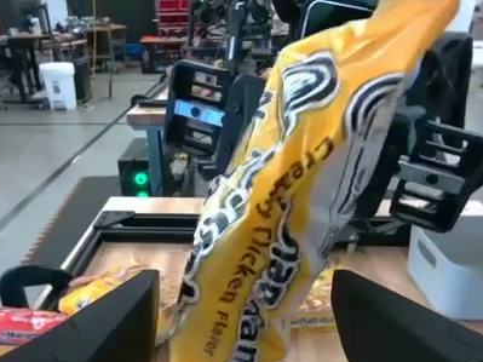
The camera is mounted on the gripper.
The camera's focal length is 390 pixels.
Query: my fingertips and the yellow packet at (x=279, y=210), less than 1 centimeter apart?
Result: Nope.
